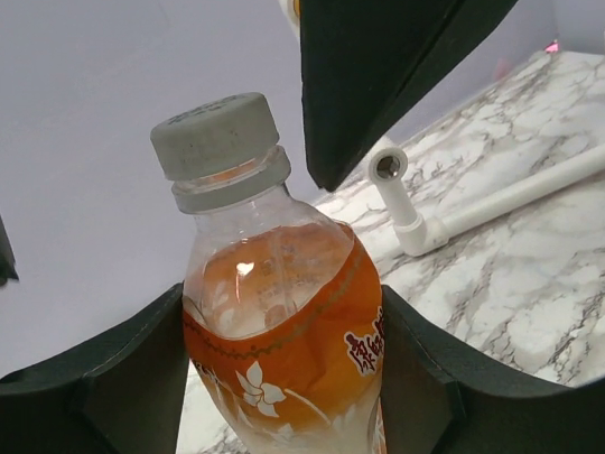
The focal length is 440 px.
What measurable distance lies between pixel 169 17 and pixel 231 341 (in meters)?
0.532

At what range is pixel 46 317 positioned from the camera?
0.634 m

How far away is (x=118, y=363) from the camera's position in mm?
85

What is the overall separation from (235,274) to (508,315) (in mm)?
357

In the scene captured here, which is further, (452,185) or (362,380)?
(452,185)

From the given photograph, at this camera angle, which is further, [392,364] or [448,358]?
[392,364]

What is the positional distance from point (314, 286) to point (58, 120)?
0.543 metres

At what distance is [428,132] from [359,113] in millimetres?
617

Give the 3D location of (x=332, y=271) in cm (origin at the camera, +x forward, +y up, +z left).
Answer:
(11.4, -1.2, -0.8)

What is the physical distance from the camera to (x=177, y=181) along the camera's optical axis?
0.343 ft

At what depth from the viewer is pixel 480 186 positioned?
54.4cm

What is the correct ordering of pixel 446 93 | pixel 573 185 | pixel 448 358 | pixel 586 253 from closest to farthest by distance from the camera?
pixel 448 358 < pixel 586 253 < pixel 573 185 < pixel 446 93

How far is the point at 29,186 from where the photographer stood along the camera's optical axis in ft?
1.824

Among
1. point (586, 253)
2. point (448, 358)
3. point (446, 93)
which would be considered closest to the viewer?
point (448, 358)

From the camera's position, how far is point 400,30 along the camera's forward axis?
9.8cm

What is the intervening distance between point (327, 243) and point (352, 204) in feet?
1.731

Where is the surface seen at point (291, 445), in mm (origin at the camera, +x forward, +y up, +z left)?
(111, -56, 3)

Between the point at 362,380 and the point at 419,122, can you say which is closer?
the point at 362,380

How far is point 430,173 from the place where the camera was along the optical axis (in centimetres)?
61.1

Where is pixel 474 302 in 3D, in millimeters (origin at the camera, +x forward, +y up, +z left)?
(422, -73, -167)

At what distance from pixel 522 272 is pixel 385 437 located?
35.3 centimetres

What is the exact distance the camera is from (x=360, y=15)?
0.347 ft

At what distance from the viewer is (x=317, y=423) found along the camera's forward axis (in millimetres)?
106
